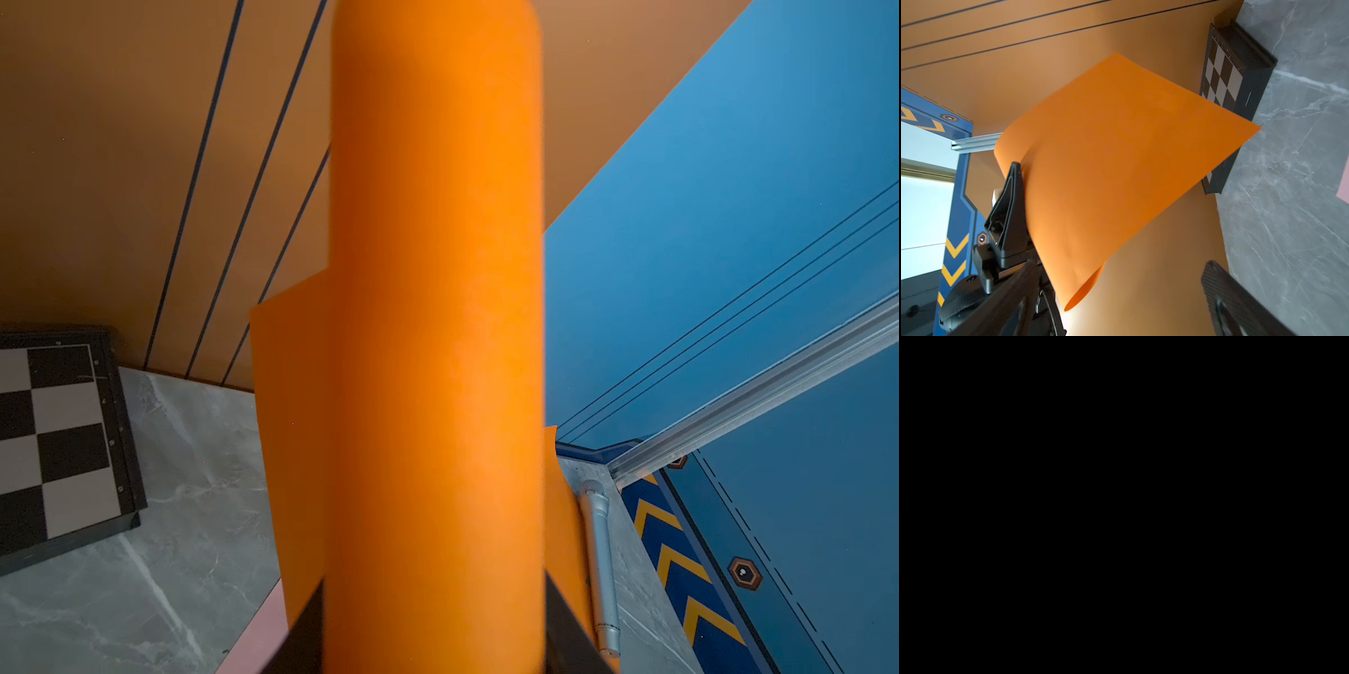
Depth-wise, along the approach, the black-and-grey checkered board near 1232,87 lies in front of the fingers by 25 centimeters.
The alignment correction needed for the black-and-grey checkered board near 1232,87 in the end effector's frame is 17 centimeters to the right and 6 centimeters up.
